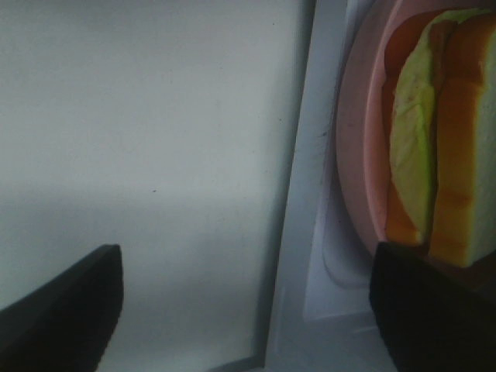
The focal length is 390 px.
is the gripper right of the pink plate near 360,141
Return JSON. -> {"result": false}
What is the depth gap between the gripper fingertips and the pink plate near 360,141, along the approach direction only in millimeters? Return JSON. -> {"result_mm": 94}
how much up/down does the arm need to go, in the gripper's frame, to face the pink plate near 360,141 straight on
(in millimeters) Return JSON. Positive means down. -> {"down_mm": -14}
